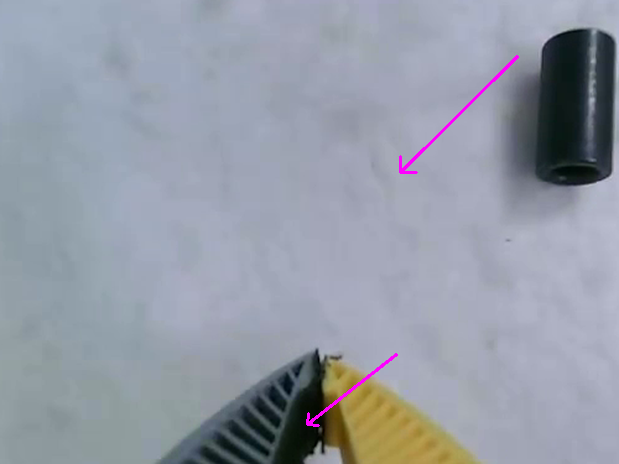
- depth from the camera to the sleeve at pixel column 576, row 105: 0.132 m.
